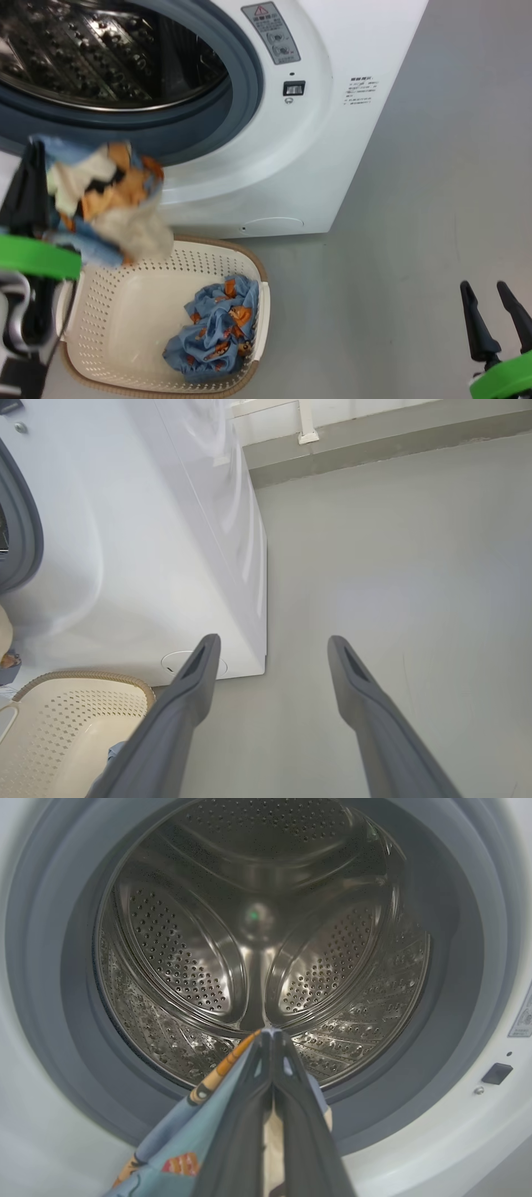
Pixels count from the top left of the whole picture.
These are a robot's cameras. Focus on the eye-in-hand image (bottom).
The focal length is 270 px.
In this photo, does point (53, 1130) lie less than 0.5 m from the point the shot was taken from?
Yes.
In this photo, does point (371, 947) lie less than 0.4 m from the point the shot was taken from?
No.
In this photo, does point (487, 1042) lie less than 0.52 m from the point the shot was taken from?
Yes.
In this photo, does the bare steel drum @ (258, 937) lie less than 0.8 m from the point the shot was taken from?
Yes.
